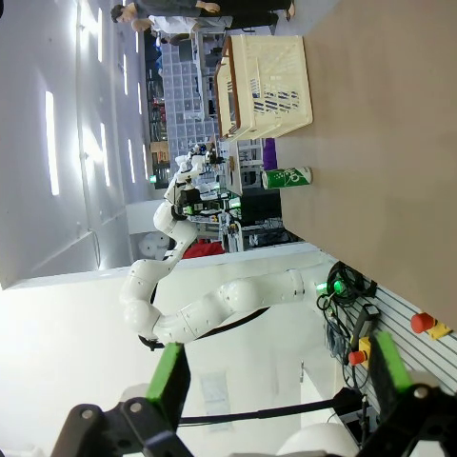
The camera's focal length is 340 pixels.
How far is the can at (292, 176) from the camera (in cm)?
96.4
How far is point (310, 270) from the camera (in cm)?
115.9
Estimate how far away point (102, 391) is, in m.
2.025
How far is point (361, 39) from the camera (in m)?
0.564
